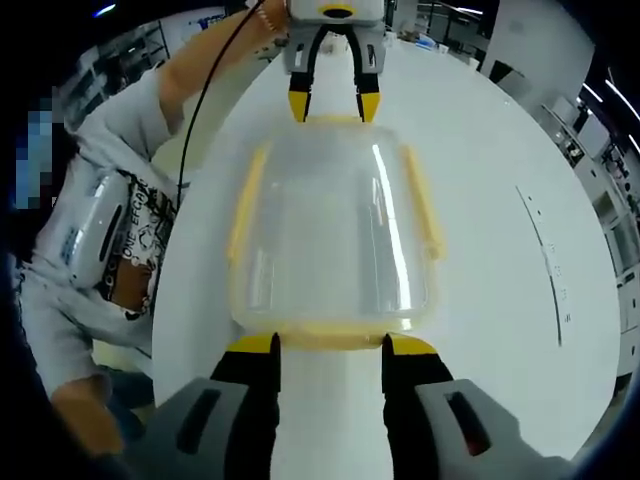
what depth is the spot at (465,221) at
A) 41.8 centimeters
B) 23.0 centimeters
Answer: B
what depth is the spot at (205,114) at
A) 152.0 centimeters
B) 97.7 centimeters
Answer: A
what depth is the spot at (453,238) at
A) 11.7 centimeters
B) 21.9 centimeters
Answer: B
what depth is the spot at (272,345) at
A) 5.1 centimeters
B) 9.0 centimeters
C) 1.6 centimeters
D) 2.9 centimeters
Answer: B
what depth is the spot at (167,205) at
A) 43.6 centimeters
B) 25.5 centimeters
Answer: B
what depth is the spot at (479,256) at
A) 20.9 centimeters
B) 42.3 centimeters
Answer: A
